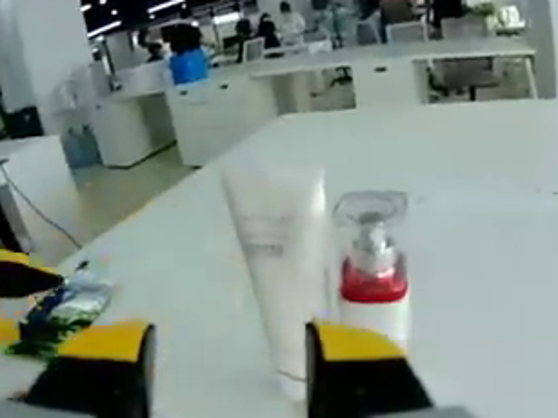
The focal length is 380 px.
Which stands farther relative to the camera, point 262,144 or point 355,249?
point 262,144

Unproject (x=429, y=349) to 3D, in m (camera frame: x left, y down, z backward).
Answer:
(-0.131, 0.122, -0.293)

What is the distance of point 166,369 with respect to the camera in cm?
31.0

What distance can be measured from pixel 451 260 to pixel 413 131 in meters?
0.47

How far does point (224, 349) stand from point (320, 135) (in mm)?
619

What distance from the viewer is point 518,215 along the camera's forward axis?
43.6 cm

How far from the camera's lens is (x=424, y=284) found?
36.8cm

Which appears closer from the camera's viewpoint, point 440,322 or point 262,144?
point 440,322

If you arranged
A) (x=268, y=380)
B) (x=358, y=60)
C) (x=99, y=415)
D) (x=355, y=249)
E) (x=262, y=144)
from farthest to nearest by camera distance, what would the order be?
(x=358, y=60) > (x=262, y=144) > (x=268, y=380) > (x=355, y=249) > (x=99, y=415)

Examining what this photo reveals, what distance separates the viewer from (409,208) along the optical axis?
1.669 ft

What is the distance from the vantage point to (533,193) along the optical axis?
1.551 ft

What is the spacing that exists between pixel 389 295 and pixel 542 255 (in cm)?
29.9

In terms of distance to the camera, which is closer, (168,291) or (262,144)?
(168,291)

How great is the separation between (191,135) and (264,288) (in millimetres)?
2877

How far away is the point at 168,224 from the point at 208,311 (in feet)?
0.75

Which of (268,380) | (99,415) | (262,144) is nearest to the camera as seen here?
(99,415)

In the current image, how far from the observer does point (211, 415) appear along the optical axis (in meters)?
0.26

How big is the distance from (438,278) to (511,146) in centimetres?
42.3

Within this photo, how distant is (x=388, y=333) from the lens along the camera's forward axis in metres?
0.19

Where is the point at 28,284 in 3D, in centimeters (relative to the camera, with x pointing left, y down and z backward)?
(15.8, 5.4, -20.4)

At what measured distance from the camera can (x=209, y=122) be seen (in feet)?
9.25

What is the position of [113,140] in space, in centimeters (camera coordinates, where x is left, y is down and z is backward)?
(157.6, -63.5, -336.2)

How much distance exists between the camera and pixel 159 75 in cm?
301.4
